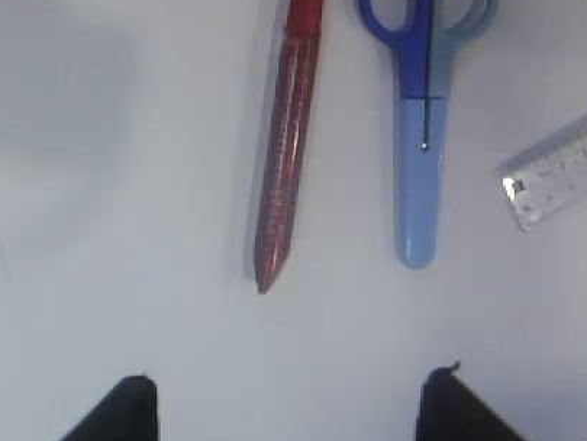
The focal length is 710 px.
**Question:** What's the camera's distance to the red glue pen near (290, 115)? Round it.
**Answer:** 0.27m

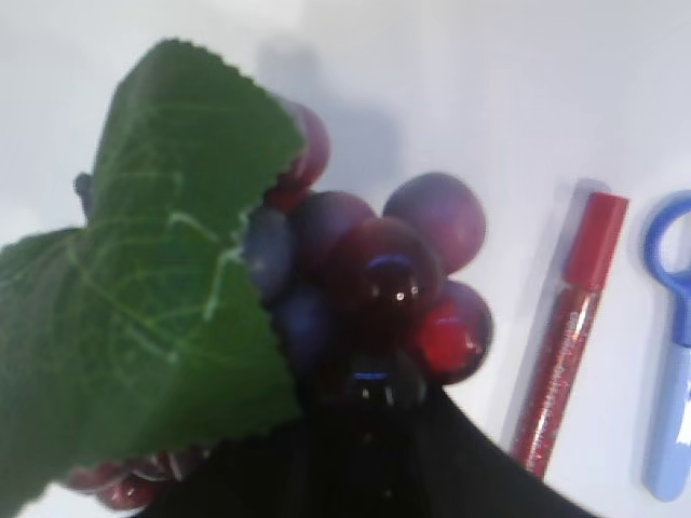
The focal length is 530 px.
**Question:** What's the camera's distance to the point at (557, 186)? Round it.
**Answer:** 0.19m

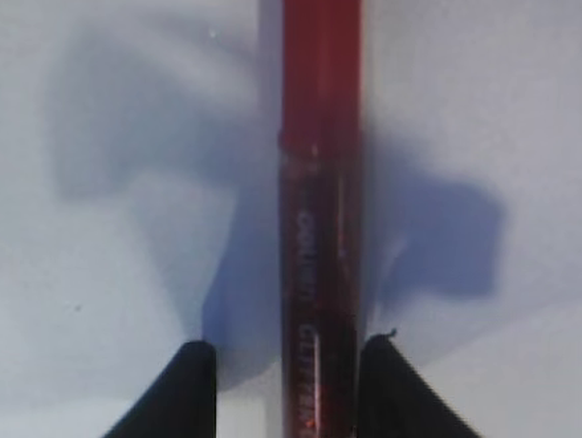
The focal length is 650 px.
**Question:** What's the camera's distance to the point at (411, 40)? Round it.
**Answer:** 0.11m

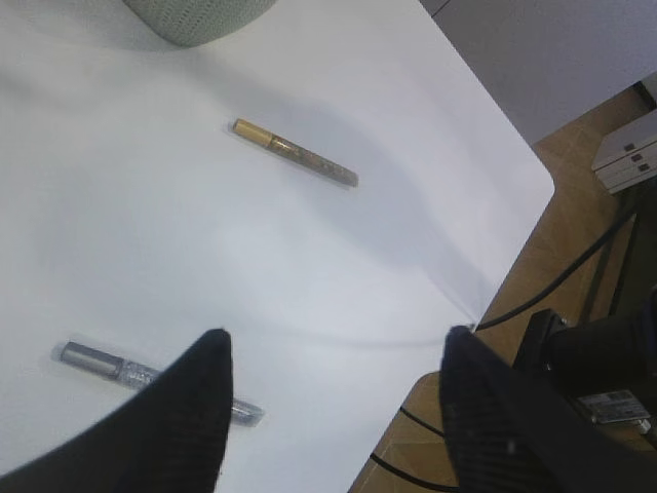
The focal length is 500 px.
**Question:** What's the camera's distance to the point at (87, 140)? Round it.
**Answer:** 0.35m

